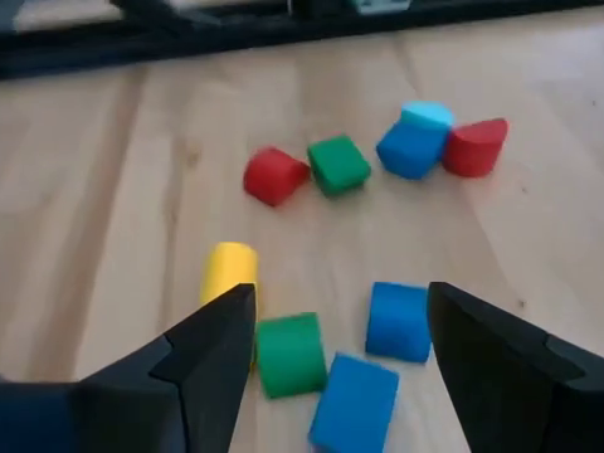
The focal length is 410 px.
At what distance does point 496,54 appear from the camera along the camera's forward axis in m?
0.363

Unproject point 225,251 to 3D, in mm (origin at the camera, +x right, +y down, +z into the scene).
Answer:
(-40, 13, 213)

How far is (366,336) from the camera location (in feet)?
0.636

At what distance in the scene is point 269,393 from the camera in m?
0.185

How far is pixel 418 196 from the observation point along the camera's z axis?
26.3 centimetres

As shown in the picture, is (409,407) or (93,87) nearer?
(409,407)

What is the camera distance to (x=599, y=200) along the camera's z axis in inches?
9.84

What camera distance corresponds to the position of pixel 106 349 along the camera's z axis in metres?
0.213

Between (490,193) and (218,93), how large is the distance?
23.8cm

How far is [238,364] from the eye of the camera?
87 mm

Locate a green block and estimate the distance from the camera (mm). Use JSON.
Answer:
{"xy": [291, 355], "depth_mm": 183}

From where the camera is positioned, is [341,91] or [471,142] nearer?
[471,142]

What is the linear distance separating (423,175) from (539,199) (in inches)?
2.86

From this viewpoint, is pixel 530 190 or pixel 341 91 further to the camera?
pixel 341 91

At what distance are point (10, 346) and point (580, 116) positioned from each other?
0.403 metres

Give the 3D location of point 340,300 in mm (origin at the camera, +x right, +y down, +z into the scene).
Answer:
(21, 40, 221)

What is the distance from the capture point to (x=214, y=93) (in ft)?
1.179

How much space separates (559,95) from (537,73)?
3.3cm
